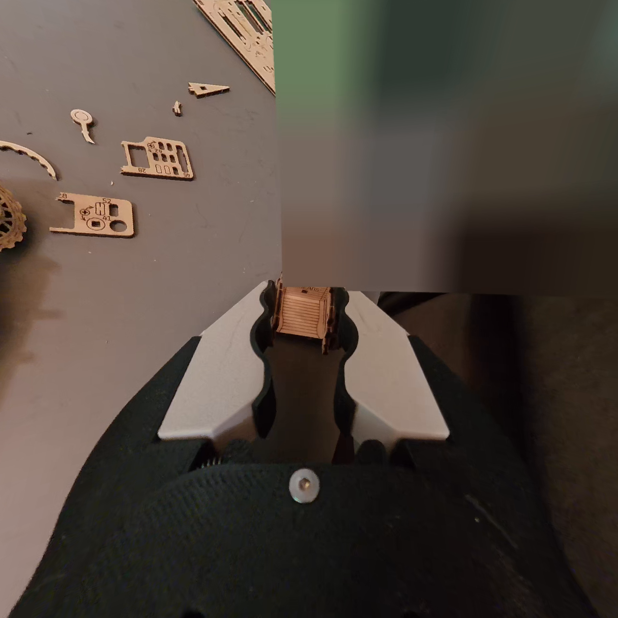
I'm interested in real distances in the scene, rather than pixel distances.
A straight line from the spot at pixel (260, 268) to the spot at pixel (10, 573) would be 15.5 cm long.
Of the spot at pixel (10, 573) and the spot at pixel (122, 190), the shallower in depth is the spot at pixel (10, 573).
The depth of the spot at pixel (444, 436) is 6.3 cm.
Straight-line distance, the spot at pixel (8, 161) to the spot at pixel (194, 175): 8.3 cm.
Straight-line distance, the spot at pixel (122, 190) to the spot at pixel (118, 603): 16.9 cm.
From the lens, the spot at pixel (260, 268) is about 16.8 cm away.
